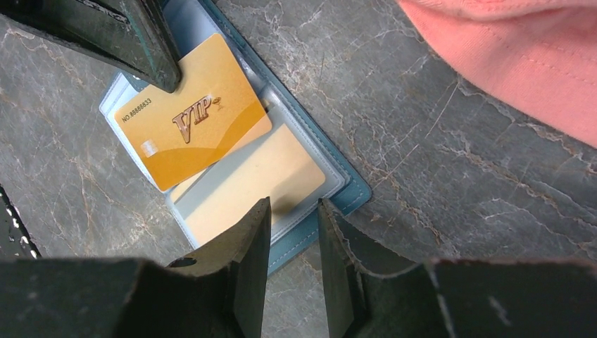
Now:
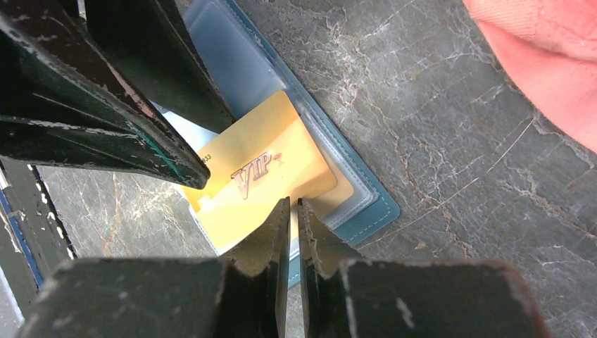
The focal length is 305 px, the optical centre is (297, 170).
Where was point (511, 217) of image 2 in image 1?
[452, 177]
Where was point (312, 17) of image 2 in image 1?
[252, 13]
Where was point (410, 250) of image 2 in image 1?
[367, 223]
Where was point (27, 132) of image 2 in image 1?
moved
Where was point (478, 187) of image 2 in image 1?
[419, 153]
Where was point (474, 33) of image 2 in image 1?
[396, 11]
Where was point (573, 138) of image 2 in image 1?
[493, 96]
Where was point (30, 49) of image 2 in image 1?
out of view
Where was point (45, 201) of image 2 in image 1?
[17, 226]
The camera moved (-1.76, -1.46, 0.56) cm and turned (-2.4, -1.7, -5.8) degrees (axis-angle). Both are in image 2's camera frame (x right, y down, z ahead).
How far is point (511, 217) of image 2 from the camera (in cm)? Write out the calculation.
In image 1: (452, 177)
Lens distortion: small
Corrected for the turn = (452, 177) rotated by (2.4, 1.7, 5.8) degrees = (462, 181)
Parallax in x = 462 - 511 = -49 px
Pixels from centre = 462 - 297 = 165 px
Depth = (focal length * move right - pixels from centre * move ahead) / parallax = (305 * (-1.76) - 165 * 0.56) / (-49) = (-536.8 - 92.4) / (-49) = -629.2 / (-49) = 12.8 cm
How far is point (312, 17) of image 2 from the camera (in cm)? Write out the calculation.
In image 1: (252, 13)
Lens distortion: small
Corrected for the turn = (252, 13) rotated by (2.4, 1.7, 5.8) degrees = (277, -6)
Parallax in x = 277 - 312 = -35 px
Pixels from centre = 277 - 297 = -20 px
Depth = (focal length * move right - pixels from centre * move ahead) / parallax = (305 * (-1.76) - (-20) * 0.56) / (-35) = (-536.8 - (-11.2)) / (-35) = -525.6 / (-35) = 15.0 cm
